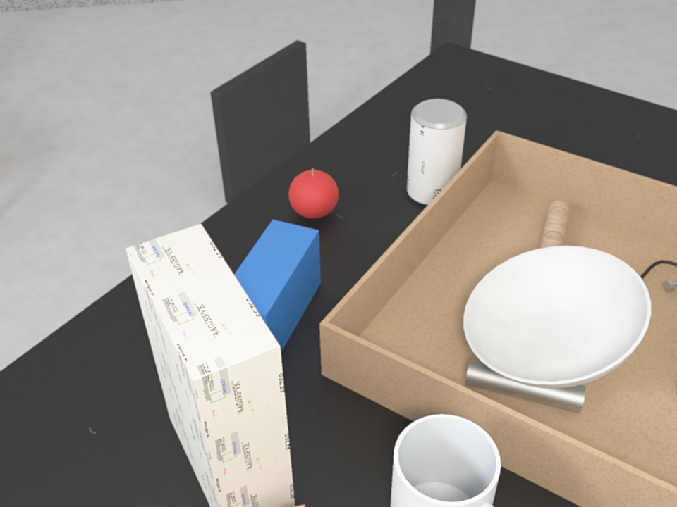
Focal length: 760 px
The spot at pixel [166, 382] and the bowl near [557, 316] sit about 0.388 metres from each other.
Checking the can near [434, 148] against the box near [216, 370], the farther from the camera turns out to be the can.
The bowl near [557, 316] appears at a camera distance of 0.765 metres.
The can near [434, 148] and the block near [282, 276] are 0.271 metres apart.
Out of the spot at pixel [455, 346] and the spot at pixel [247, 396], closest to the camera is the spot at pixel [247, 396].
